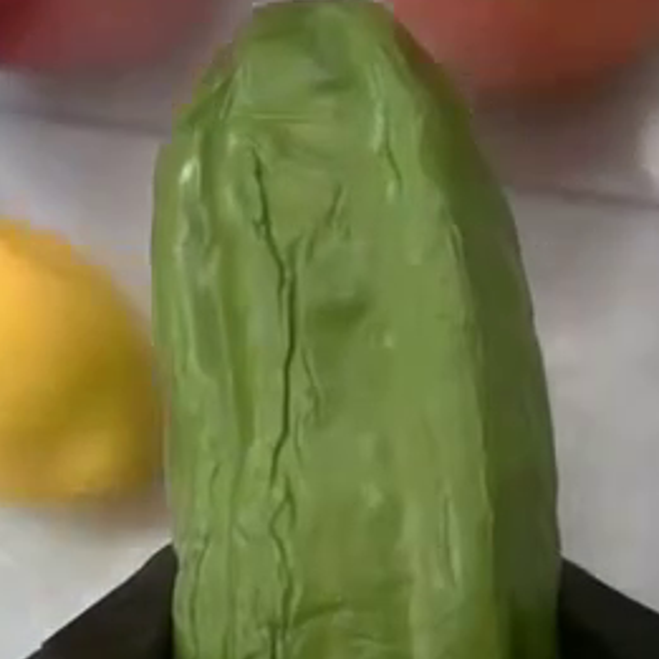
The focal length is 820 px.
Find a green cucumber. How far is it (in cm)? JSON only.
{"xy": [349, 412], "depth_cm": 7.7}
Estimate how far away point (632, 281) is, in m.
0.16
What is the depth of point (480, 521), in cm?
7.3
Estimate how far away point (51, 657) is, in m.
0.07
